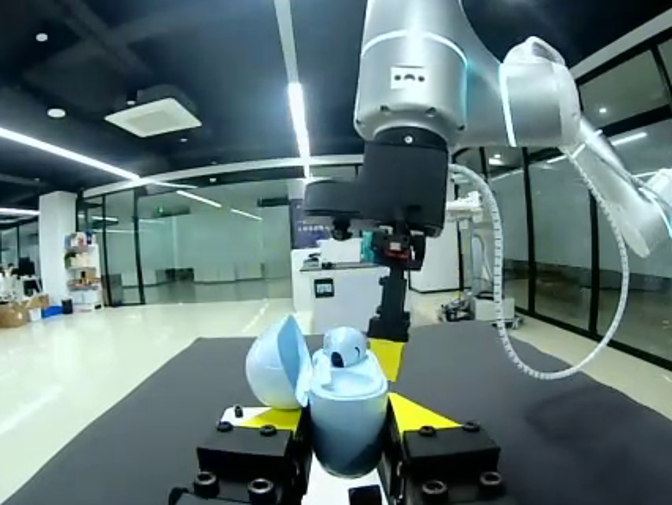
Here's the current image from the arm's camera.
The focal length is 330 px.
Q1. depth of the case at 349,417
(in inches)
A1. 3.6 in.

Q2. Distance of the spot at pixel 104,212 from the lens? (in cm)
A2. 474.1 cm.

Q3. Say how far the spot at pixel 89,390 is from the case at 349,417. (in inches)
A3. 99.1 in.

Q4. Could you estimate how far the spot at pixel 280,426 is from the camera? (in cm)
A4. 8.6 cm.

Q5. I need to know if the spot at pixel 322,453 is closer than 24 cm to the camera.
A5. Yes.

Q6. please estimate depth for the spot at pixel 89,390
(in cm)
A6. 168.8 cm.

